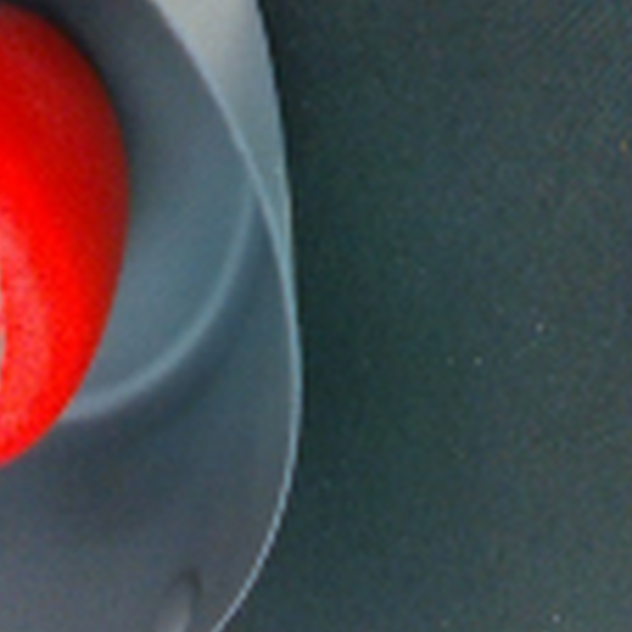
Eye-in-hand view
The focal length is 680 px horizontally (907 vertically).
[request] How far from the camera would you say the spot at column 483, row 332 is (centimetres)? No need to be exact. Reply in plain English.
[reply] The spot at column 483, row 332 lies at roughly 15 centimetres from the camera.
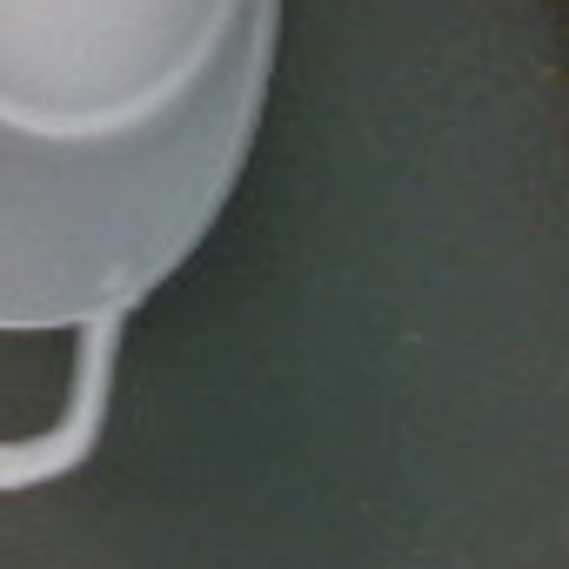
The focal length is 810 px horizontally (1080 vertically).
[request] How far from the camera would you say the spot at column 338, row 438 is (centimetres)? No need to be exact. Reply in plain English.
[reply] The spot at column 338, row 438 lies at roughly 24 centimetres from the camera.
